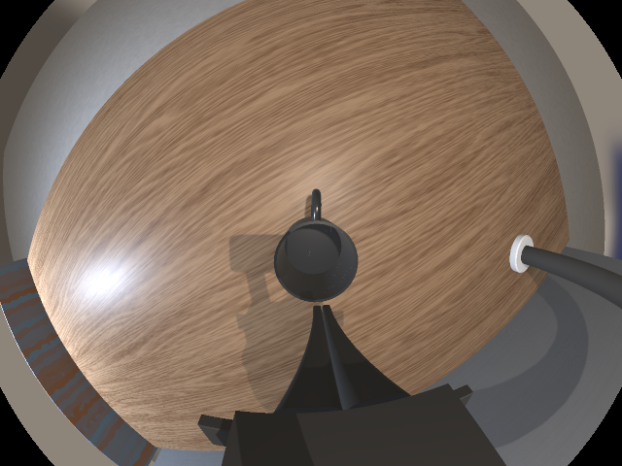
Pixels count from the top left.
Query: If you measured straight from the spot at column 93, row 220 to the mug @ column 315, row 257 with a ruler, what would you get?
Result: 49.7 cm
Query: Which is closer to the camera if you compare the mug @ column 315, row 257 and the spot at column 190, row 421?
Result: the mug @ column 315, row 257
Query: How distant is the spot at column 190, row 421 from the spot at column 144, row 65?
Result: 92.1 cm
